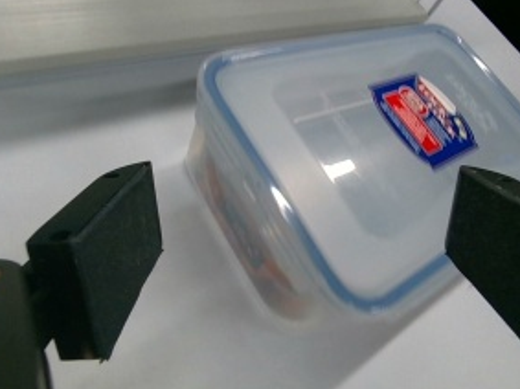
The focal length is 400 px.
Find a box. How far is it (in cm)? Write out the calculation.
Location: (366, 162)
Opposite edges: (258, 48), (457, 277)
Span in pixels = √((457 - 258)² + (277 - 48)²) = 303 px
Real span ≈ 12.8 cm
Depth = focal length · real span / span in pixels = 400 · 12.8 / 303 = 16.9 cm
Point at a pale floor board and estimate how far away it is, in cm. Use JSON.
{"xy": [116, 24], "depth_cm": 22.7}
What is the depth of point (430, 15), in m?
0.407
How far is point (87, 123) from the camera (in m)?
0.202
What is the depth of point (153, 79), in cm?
23.1
